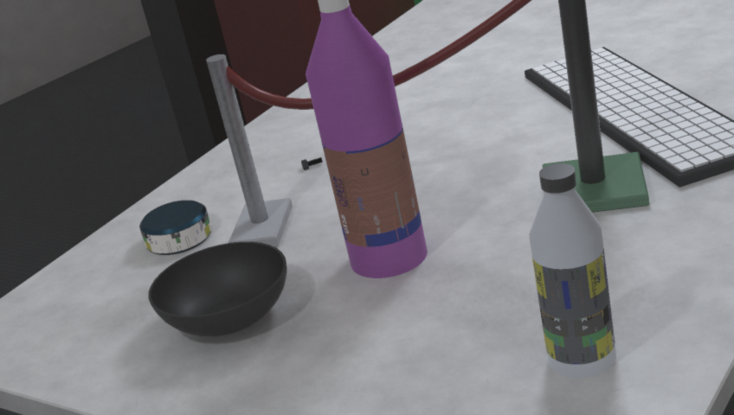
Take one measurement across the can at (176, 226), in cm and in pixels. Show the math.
True size ~ 8.3 cm
Edges: (143, 238), (207, 216)
Size in pixels = sqrt((207 - 143)**2 + (238 - 216)**2) = 68 px
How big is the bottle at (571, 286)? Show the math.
True size ~ 19.8 cm
Edges: (556, 163), (583, 377)
Size in pixels = sqrt((583 - 556)**2 + (377 - 163)**2) = 216 px
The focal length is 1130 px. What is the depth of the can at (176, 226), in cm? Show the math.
Depth = focal length * true size / size in pixels = 1130 * 8.3 / 68 = 137.9 cm
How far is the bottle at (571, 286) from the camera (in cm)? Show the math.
Depth = focal length * true size / size in pixels = 1130 * 19.8 / 216 = 103.6 cm
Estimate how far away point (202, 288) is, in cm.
126.4
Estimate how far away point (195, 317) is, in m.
1.142
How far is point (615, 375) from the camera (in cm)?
100.7
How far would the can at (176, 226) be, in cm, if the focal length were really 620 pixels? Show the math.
Depth = focal length * true size / size in pixels = 620 * 8.3 / 68 = 75.7 cm
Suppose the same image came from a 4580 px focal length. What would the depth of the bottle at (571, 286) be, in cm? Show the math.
Depth = focal length * true size / size in pixels = 4580 * 19.8 / 216 = 419.8 cm
